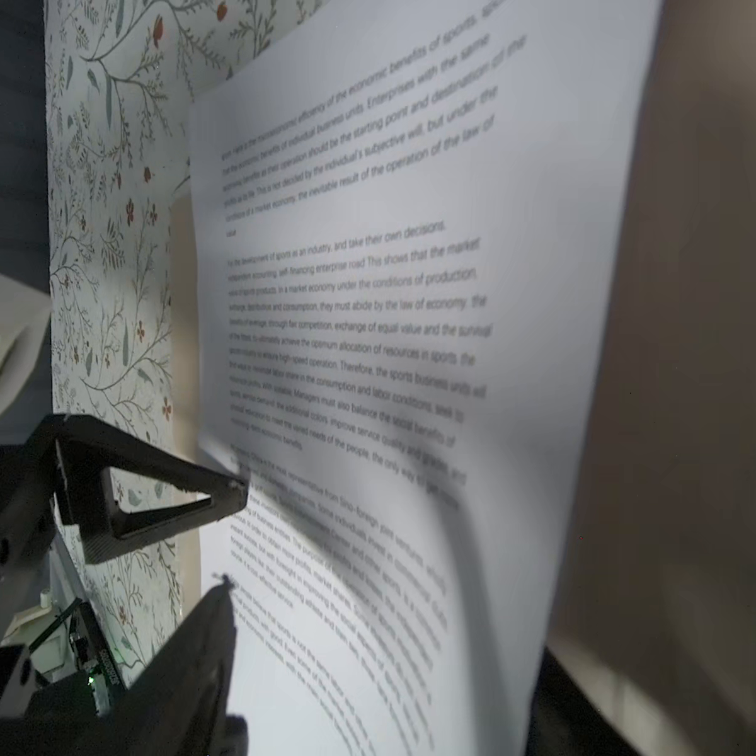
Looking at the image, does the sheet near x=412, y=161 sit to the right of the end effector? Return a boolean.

True

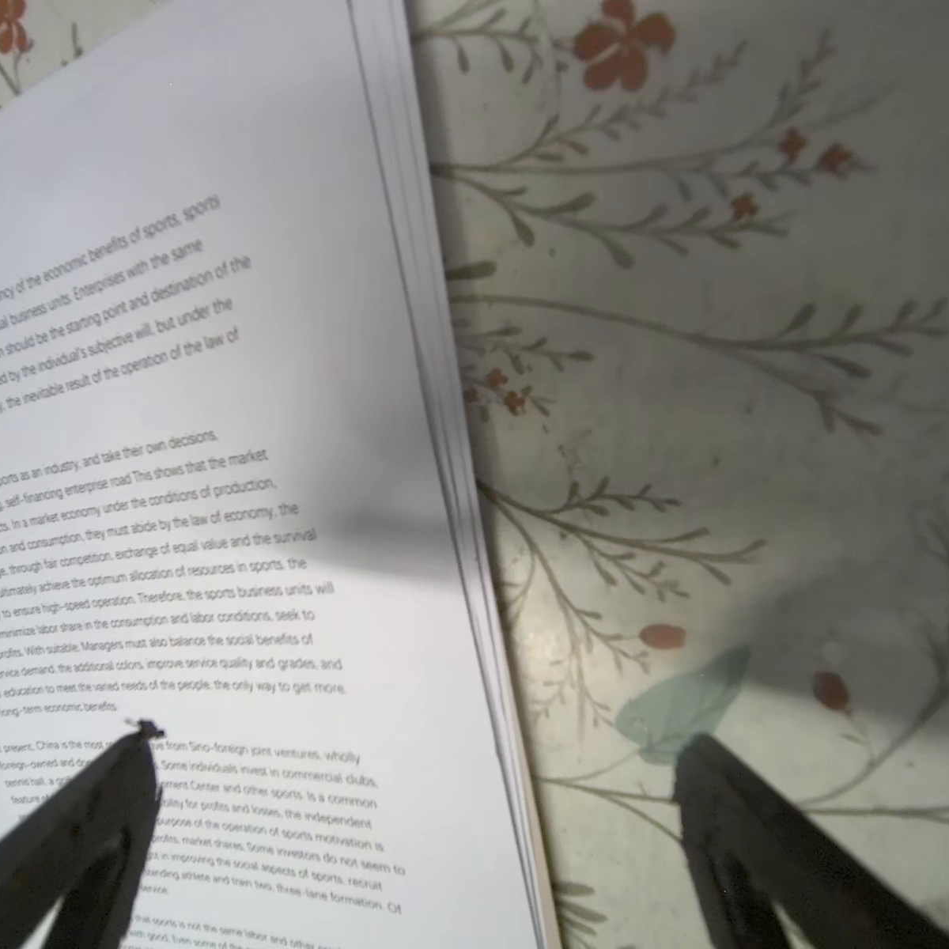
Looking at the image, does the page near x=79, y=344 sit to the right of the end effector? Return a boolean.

False

